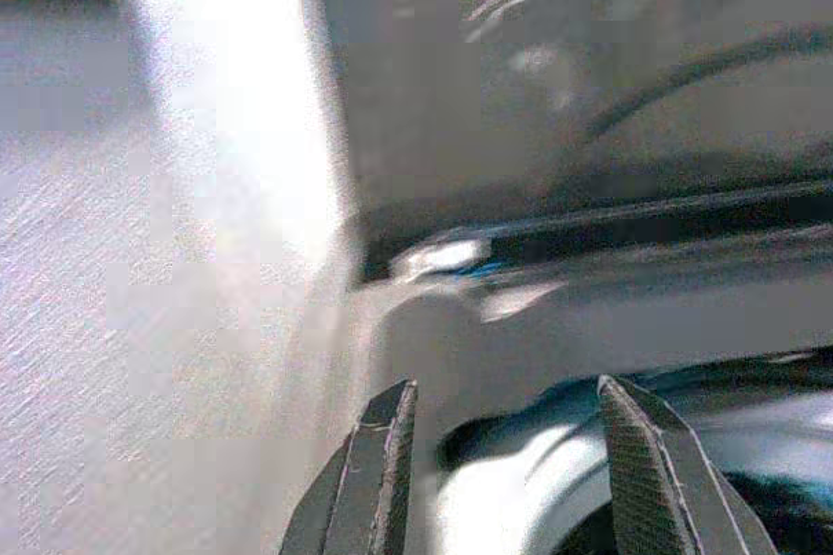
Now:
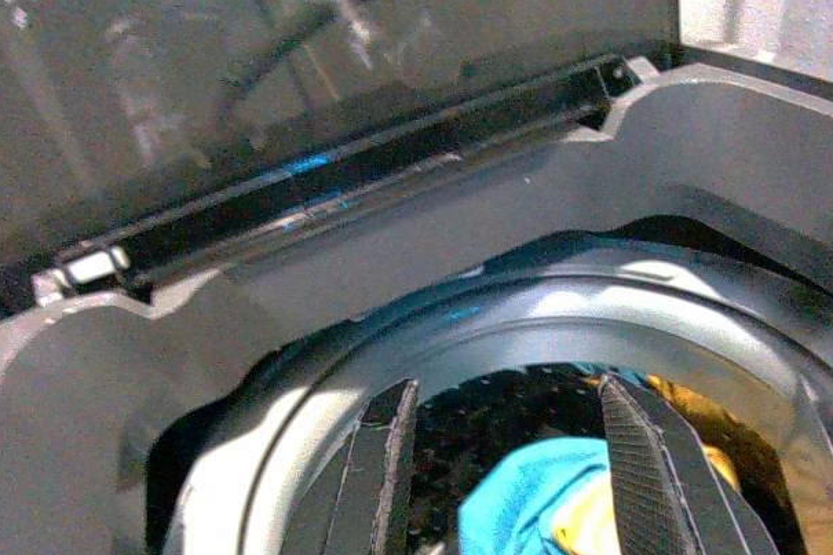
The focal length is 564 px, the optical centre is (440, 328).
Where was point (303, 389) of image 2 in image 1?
[564, 430]
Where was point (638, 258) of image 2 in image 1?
out of view
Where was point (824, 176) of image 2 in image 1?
out of view
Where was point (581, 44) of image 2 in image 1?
out of view
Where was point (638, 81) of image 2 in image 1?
out of view
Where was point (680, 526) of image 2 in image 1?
on the gripper
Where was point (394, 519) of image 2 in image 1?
on the gripper
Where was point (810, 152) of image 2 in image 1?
out of view
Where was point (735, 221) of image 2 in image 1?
out of view
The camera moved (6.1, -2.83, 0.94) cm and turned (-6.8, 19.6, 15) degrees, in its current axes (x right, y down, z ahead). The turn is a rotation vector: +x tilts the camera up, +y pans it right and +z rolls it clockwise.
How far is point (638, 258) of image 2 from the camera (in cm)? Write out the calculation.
Match in image 1: out of view, so can't triangulate
Depth by eye ≈ 42.7 cm
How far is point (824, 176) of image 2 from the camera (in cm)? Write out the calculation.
Match in image 1: out of view, so can't triangulate
Depth by eye ≈ 29.2 cm
